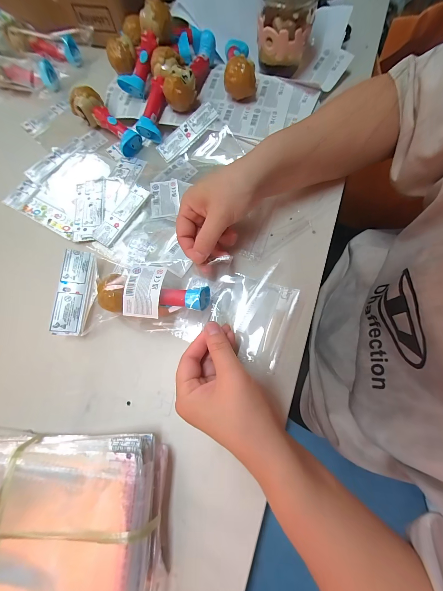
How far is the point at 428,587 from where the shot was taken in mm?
167

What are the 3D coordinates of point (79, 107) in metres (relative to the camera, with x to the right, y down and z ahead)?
(-0.211, -0.278, 0.336)

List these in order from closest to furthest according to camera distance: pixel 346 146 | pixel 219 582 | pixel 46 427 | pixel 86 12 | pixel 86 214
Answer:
pixel 219 582
pixel 46 427
pixel 346 146
pixel 86 214
pixel 86 12

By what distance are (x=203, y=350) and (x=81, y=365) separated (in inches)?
6.34

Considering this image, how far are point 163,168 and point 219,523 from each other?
0.44 m

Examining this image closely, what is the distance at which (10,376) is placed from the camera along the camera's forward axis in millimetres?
276

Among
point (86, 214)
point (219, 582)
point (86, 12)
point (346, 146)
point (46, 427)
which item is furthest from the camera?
point (86, 12)

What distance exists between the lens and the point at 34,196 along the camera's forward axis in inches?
13.19

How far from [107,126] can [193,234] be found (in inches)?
9.83

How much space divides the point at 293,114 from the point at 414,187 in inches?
7.62

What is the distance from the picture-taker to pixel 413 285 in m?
0.23

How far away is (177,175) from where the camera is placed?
0.34 m

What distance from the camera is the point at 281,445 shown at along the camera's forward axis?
17.1 cm

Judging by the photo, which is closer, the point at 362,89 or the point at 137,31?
the point at 362,89

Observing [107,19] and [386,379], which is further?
[107,19]

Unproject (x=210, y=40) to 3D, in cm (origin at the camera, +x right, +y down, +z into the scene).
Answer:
(-1.7, -38.0, 33.8)

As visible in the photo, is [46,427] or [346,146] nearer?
[46,427]

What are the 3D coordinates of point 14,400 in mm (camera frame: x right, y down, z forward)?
(-240, 121, 263)

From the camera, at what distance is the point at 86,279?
0.893 feet

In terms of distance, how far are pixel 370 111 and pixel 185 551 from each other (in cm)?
49.6

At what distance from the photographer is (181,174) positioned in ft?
1.11

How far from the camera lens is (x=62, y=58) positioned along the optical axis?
0.41 metres

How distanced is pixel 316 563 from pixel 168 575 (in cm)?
13.9
